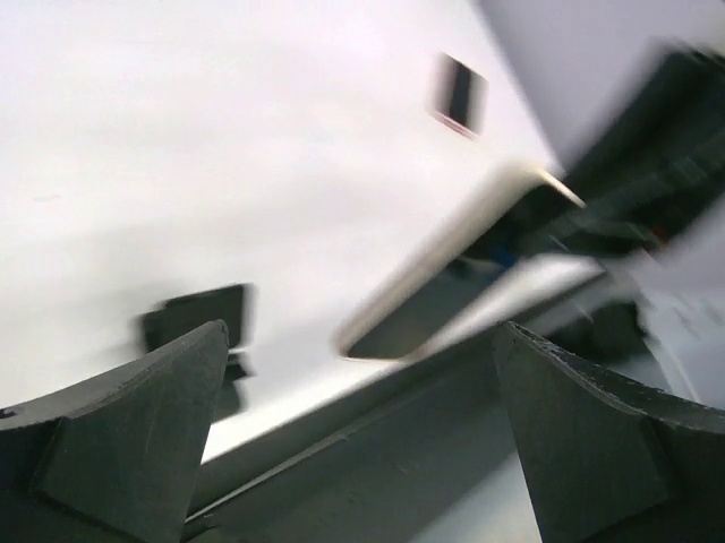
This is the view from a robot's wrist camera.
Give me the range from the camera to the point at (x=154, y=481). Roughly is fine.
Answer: ~4 in.
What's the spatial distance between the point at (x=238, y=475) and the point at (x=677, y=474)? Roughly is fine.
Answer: ~16 in.
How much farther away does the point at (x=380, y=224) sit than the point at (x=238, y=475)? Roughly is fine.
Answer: ~7 in.
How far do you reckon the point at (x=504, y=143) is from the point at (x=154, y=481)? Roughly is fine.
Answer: ~30 in.
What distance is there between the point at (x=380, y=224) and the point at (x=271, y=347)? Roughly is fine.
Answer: ~8 in.
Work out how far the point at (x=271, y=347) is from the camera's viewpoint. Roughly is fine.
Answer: ~18 in.
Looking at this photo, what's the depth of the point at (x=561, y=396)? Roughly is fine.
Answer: ~4 in.
